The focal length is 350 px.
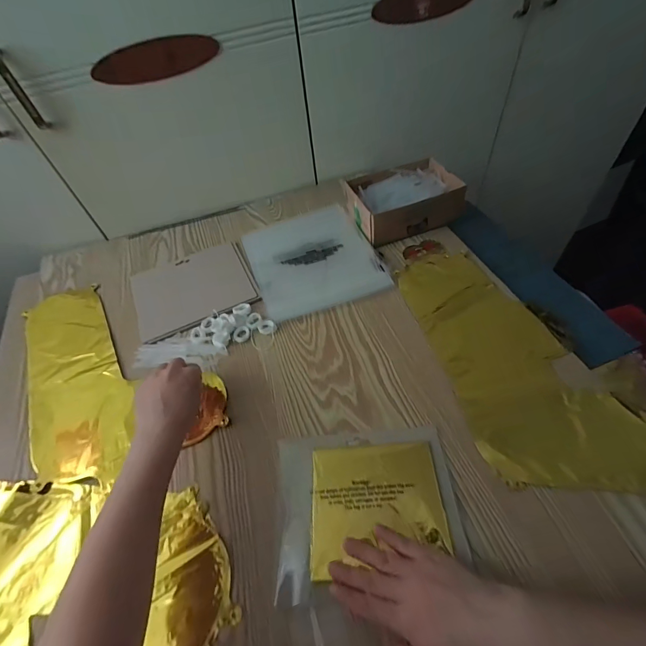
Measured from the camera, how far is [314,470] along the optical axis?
405 mm

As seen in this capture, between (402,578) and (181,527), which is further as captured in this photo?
(181,527)

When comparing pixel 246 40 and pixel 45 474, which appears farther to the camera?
pixel 246 40

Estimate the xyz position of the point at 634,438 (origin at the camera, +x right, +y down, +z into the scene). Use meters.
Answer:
(0.362, 0.135, 0.406)

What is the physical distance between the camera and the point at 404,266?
1.981ft

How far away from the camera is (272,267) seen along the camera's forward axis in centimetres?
62.0

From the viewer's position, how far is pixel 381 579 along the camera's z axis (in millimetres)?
323

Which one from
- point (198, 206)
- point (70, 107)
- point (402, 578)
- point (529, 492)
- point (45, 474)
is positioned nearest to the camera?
point (402, 578)

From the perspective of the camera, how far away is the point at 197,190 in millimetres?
690

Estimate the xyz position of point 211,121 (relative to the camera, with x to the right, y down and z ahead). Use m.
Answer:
(-0.203, -0.369, 0.639)

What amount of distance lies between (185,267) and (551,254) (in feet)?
4.546

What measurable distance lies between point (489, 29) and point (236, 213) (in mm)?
608

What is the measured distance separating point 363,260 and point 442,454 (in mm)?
336

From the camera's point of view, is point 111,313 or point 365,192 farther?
point 365,192

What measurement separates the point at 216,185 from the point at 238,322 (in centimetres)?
33.1

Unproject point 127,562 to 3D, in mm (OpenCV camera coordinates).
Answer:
(-159, 195, 285)

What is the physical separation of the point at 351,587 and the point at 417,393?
0.748ft

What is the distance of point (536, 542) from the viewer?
13.89 inches

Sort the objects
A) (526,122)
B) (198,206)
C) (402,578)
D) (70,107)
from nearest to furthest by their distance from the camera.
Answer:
(402,578), (70,107), (198,206), (526,122)

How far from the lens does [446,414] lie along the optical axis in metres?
0.438

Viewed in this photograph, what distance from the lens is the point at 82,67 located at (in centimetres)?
53.7

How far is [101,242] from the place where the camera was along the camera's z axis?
0.730 m

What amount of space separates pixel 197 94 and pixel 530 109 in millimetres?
942
